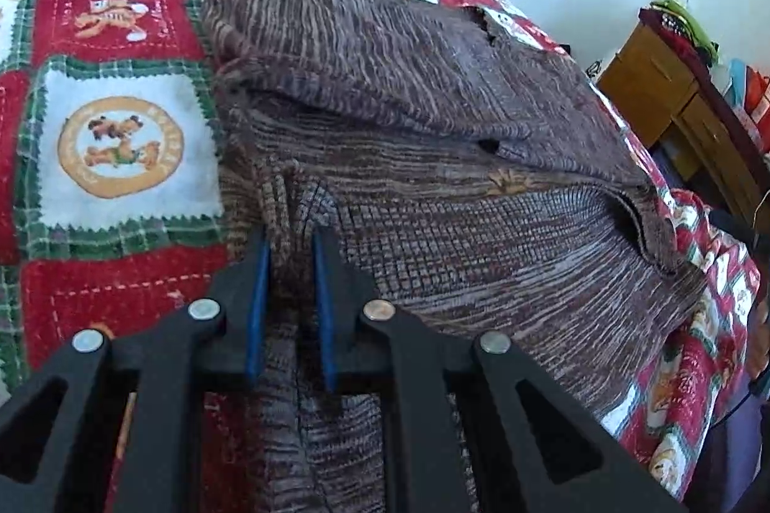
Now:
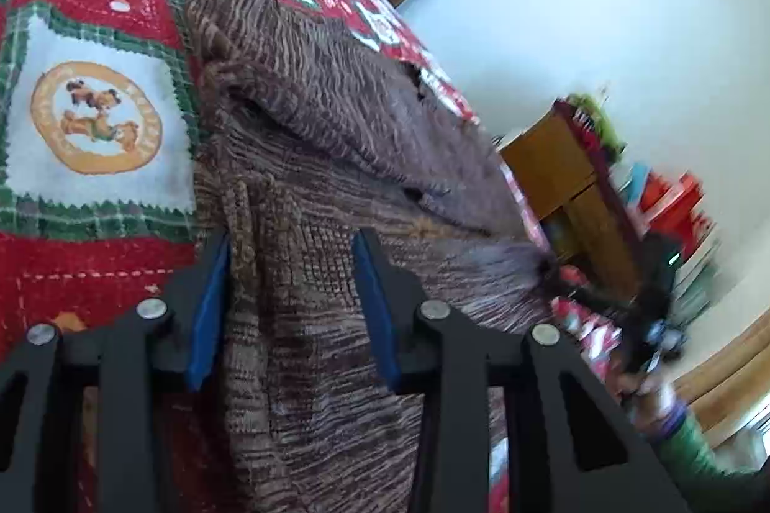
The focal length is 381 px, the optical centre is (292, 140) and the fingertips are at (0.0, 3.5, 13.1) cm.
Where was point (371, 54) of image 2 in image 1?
[427, 8]
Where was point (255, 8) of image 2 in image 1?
out of view
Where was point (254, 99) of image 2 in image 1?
[271, 89]
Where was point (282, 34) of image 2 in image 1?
[310, 14]
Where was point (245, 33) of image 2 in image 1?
[266, 25]
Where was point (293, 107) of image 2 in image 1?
[315, 86]
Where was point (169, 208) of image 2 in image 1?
[196, 215]
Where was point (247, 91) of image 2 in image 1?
[259, 83]
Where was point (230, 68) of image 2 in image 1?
[235, 65]
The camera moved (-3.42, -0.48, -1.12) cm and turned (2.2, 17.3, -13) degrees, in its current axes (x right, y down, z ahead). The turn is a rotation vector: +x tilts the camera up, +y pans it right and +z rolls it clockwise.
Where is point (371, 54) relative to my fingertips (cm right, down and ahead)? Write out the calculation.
Match in image 1: (427, 8)
Lens distortion: too large to triangulate
Estimated depth ~ 35.6 cm
Right of the camera ~ 7.7 cm
Down from the camera ~ -8.4 cm
From the fingertips = (right, down, depth) - fingertips = (7.7, -8.4, 35.6) - (0.0, 3.5, 13.1) = (7.7, -11.9, 22.5) cm
Between the fingers? no
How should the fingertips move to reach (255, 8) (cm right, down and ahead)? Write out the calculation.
Match in image 1: out of view, so can't triangulate
Estimated depth ~ 22.3 cm
Right of the camera ~ -2.2 cm
Down from the camera ~ -8.1 cm
From the fingertips = (right, down, depth) - fingertips = (-2.2, -8.1, 22.3) - (0.0, 3.5, 13.1) = (-2.2, -11.6, 9.2) cm
Between the fingers? no
